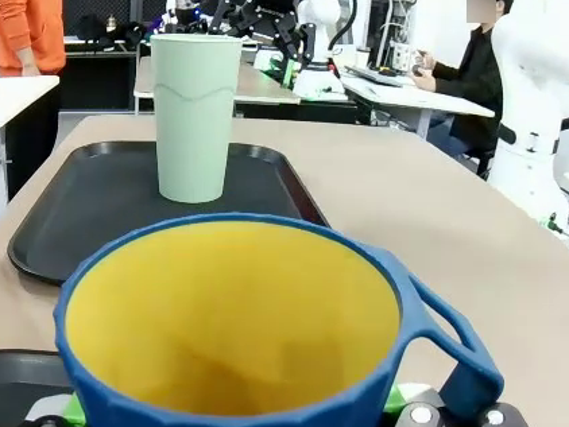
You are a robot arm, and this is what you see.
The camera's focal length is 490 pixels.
what depth is the surface at 499,181 at
A rough figure will do. Answer: 81 cm
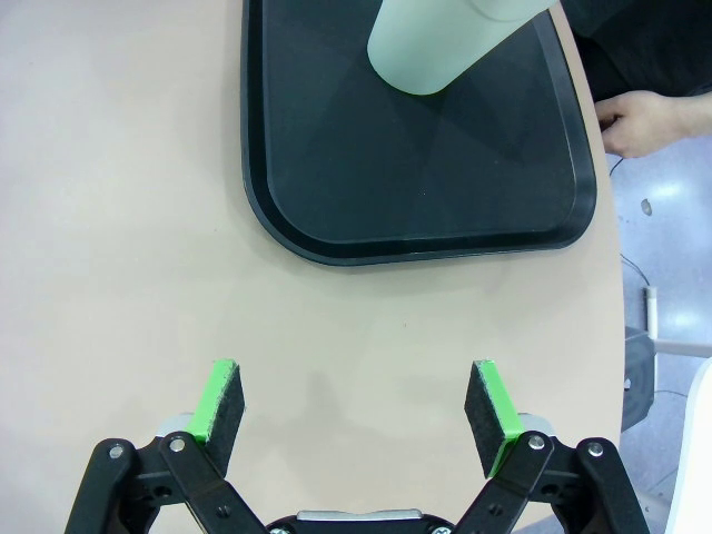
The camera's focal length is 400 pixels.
what depth is the surface at 560,461 at
A rough figure will do. Answer: 9 cm
